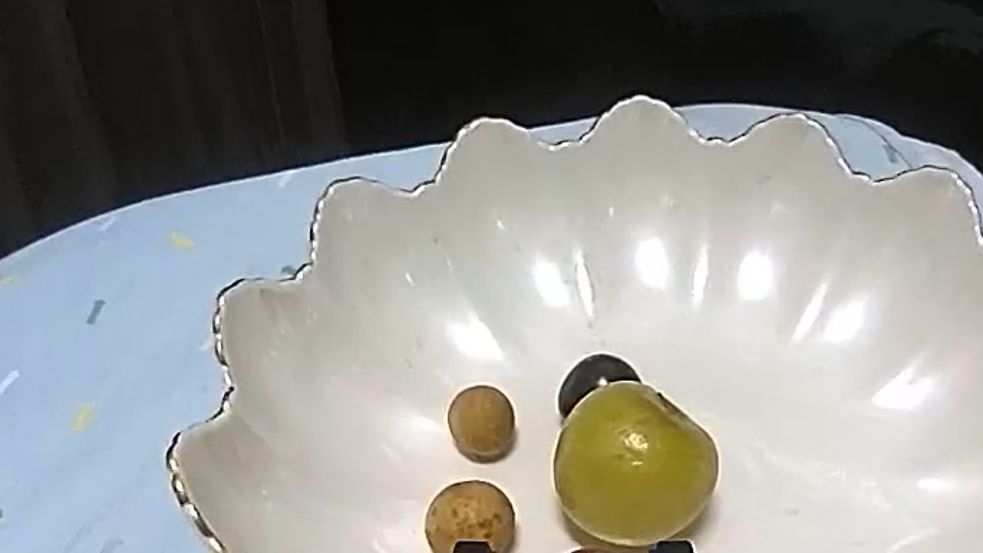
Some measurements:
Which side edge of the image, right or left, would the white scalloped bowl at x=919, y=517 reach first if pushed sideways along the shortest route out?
Right
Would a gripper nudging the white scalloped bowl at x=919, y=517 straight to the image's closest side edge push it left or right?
Right
